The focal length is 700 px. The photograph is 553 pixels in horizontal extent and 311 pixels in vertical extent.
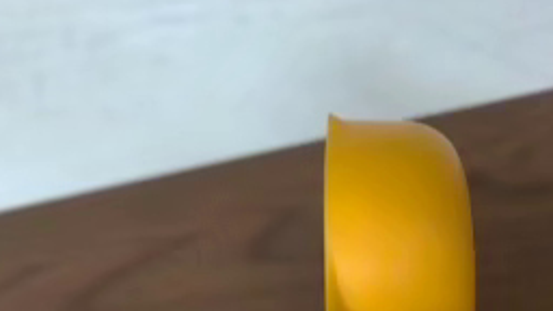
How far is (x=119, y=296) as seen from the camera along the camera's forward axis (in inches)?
19.80

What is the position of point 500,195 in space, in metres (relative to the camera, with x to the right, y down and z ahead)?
(0.165, 0.030, 0.506)

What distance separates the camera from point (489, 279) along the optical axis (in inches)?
18.14

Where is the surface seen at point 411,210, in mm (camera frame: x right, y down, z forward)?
(20, 8, 101)

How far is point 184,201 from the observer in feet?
1.810

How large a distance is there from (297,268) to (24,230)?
0.223 m

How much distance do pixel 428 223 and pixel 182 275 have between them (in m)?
0.423

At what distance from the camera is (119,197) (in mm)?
566

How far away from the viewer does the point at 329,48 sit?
50.7 centimetres

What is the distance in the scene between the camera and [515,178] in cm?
51.4

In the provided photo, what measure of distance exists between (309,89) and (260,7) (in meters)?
0.082

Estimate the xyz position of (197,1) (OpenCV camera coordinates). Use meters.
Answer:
(-0.049, -0.098, 0.466)

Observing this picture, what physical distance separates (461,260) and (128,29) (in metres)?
0.404

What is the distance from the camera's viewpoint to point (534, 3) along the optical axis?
501 millimetres

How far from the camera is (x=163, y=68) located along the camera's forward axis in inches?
19.62

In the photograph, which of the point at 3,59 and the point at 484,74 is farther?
the point at 484,74

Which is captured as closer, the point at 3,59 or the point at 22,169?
the point at 3,59

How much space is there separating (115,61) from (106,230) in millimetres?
135

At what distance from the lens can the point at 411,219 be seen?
100 mm

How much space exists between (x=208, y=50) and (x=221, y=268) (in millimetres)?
153
